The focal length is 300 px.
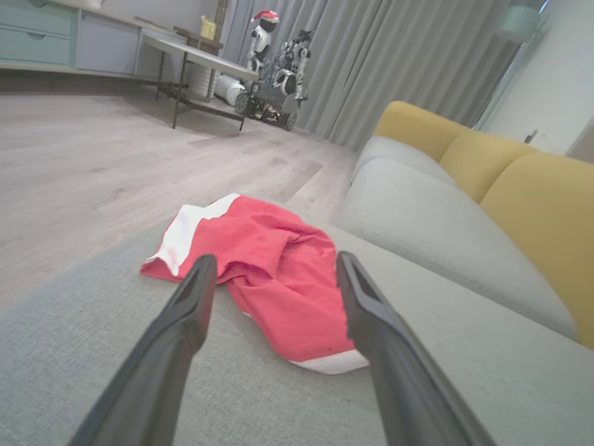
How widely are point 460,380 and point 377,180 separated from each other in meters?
0.876

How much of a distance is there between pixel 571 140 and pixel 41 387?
2333 millimetres

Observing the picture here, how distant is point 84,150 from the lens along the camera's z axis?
1.253m

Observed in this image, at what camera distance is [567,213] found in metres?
0.961

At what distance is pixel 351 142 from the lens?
379.1cm

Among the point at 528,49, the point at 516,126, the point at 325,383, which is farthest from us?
the point at 528,49

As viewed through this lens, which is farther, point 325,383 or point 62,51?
point 62,51

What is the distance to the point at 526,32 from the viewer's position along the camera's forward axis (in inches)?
110.08

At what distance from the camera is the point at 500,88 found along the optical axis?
3.179 meters

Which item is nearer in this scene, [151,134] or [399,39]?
[151,134]

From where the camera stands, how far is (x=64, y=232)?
79.8 centimetres

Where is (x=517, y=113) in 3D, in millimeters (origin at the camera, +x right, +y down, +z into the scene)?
(1770, -883, 2539)

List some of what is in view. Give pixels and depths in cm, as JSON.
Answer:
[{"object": "yellow backrest", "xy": [577, 248], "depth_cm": 85.0}]

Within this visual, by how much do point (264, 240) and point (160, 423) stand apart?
0.793ft

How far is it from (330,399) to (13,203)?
106.5 cm

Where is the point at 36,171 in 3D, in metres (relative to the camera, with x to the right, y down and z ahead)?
(-0.918, -0.185, 0.989)

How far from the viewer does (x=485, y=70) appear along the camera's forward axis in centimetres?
328.4

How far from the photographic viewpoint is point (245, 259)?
26.6 centimetres
